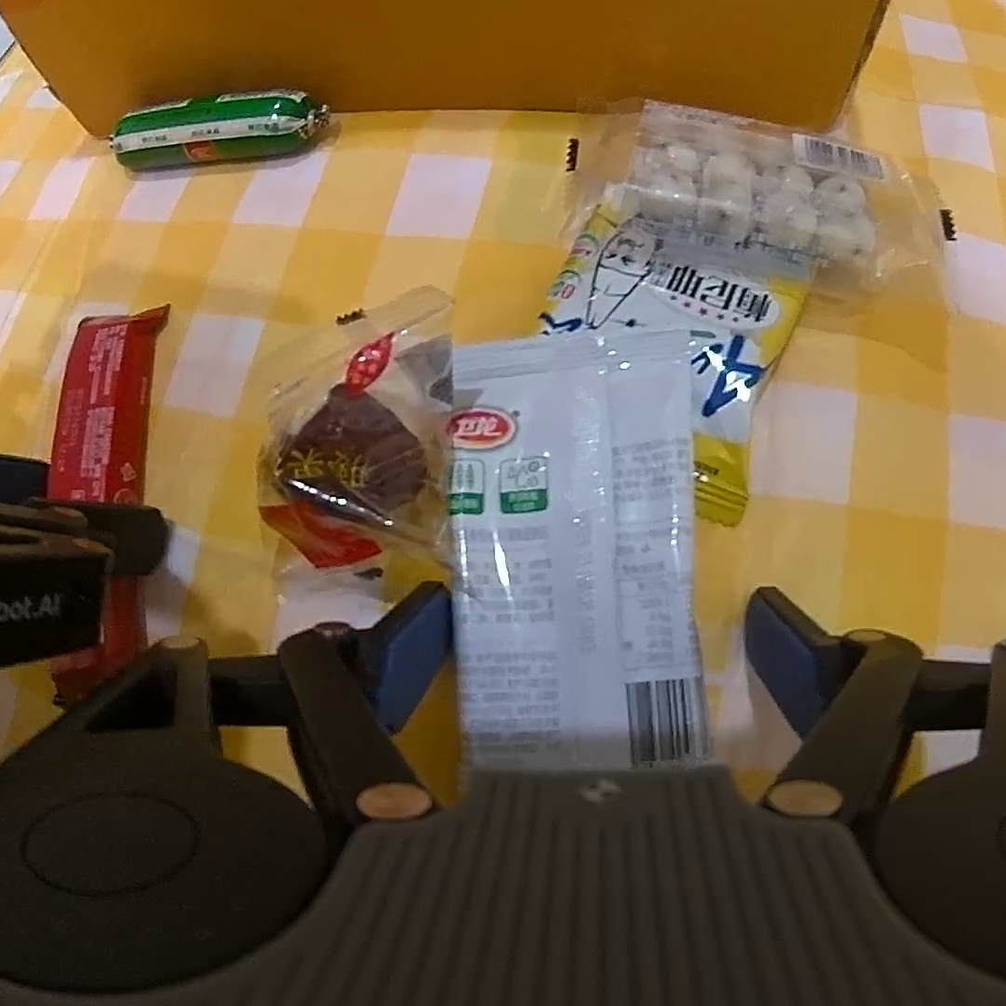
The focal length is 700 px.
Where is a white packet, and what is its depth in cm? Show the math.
Location: (571, 544)
Edges: (451, 556), (693, 546)
Apparent size = sqrt((693 - 451)^2 + (556 - 546)^2) = 242 px
Physical size ≈ 5.4 cm
Depth = focal length * physical size / apparent size = 700 * 5.4 / 242 = 15.6 cm
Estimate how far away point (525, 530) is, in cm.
15.5
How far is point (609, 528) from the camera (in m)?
0.15
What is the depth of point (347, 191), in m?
0.20
